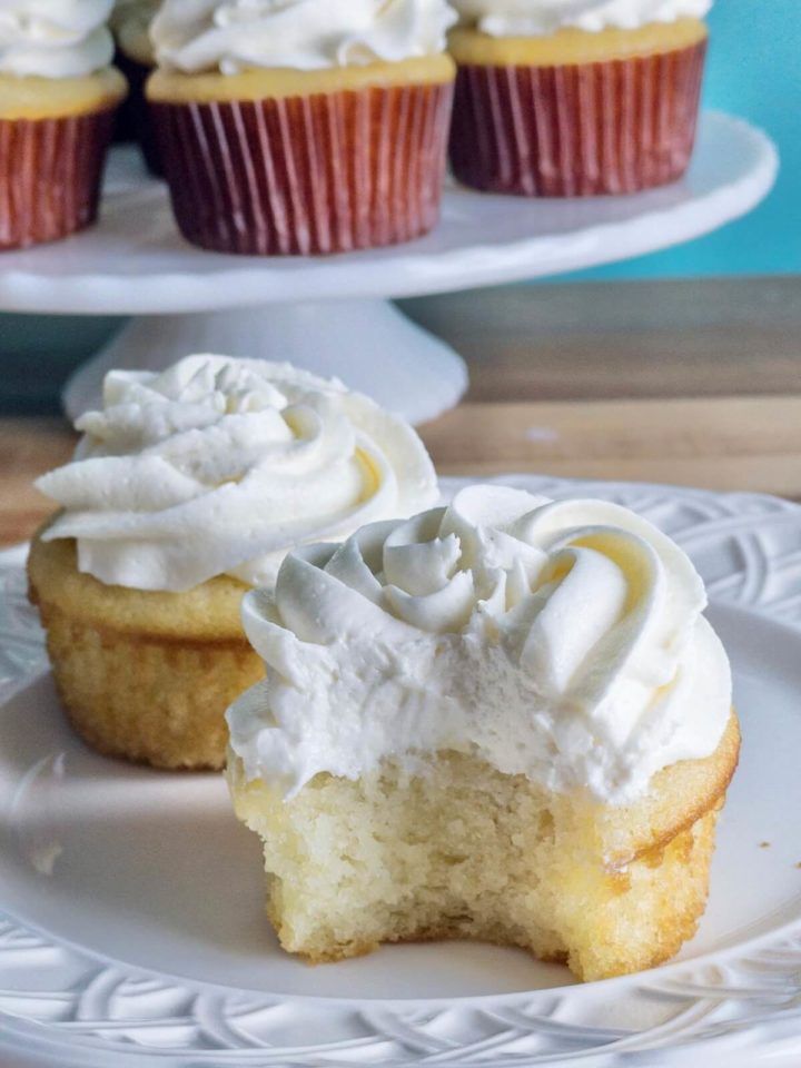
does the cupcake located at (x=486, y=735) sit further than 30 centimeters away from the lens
Yes
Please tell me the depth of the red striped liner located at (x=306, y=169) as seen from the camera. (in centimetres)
Roughly 57.1 centimeters
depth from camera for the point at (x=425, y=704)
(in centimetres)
Roughly 36.6 centimeters
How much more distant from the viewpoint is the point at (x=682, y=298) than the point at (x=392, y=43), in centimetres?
Roughly 19.0 centimeters
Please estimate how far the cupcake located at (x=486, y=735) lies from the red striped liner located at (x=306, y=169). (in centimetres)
Roughly 23.3 centimeters
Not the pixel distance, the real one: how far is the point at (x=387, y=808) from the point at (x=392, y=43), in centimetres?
Roughly 23.3 centimeters
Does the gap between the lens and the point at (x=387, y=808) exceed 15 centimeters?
Yes
